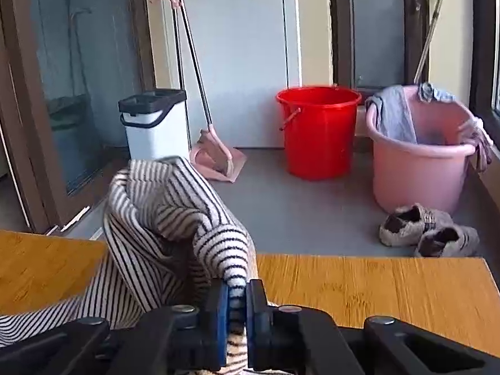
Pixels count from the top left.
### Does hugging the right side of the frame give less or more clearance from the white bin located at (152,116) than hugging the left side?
more

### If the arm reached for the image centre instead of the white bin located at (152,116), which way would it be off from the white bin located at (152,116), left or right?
right

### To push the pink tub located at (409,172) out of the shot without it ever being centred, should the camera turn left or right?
left

